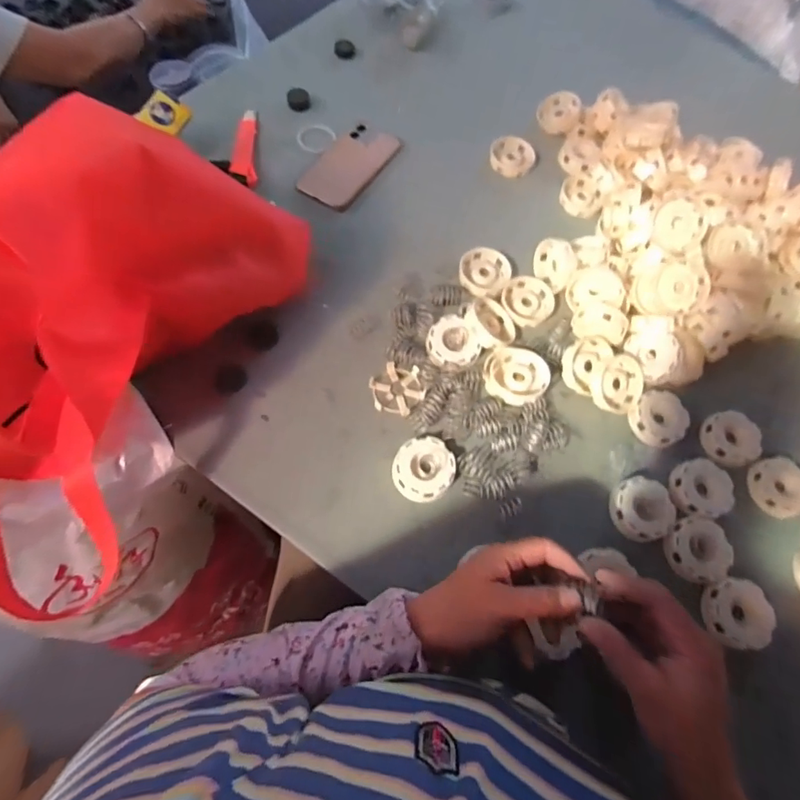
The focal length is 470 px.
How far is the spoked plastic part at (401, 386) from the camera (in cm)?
55.0
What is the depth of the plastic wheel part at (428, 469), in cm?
50.3
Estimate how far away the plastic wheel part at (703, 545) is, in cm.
50.8
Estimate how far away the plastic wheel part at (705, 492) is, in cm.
53.5
